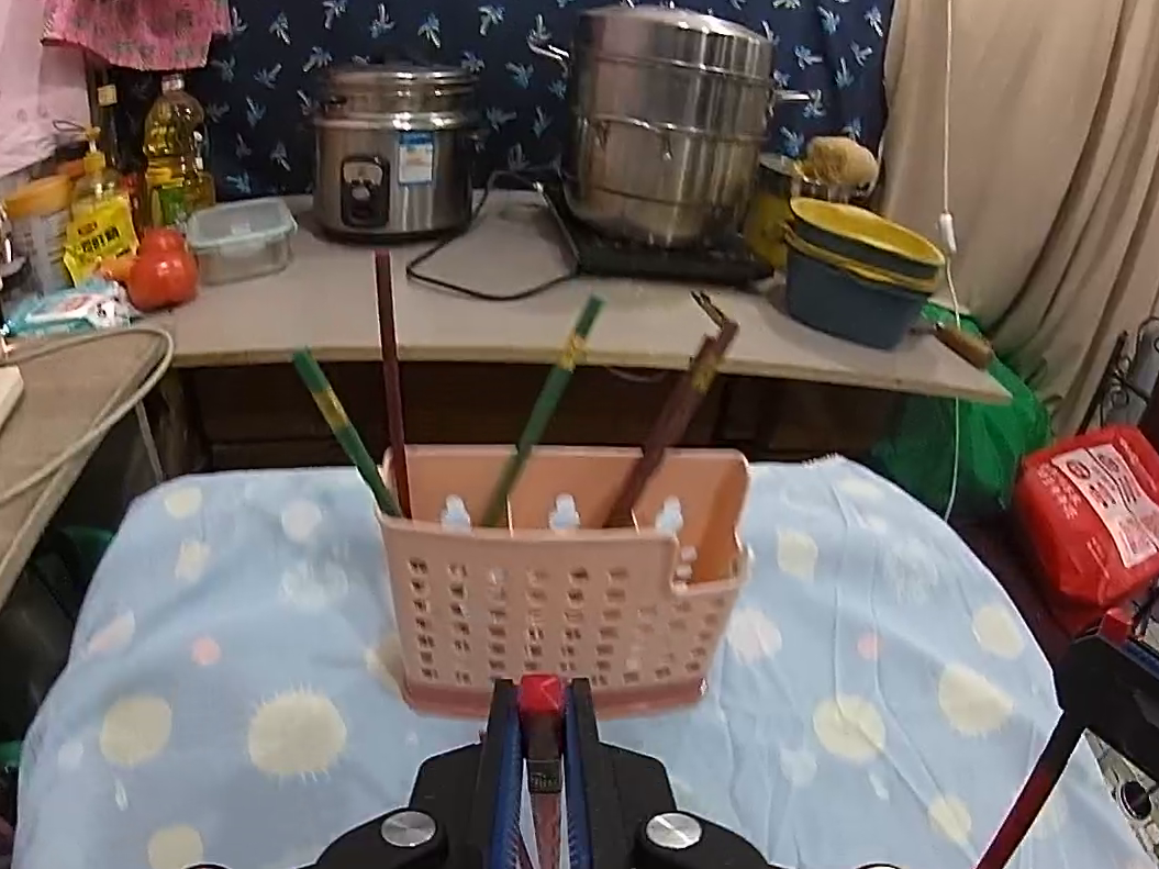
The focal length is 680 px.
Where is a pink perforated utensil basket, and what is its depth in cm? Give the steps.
Location: (628, 609)
Opposite edges: (390, 580), (744, 580)
Span in the image = 744 − 390 = 354 px
True span ≈ 17.9 cm
Depth = focal length × true span / span in the image = 680 × 17.9 / 354 = 34.4 cm
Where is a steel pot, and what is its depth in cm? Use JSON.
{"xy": [390, 129], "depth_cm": 77.8}
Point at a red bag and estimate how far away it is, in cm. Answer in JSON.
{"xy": [1099, 510], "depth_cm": 81.5}
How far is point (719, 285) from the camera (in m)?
0.891
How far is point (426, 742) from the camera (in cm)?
37.4
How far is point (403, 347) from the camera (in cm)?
67.4
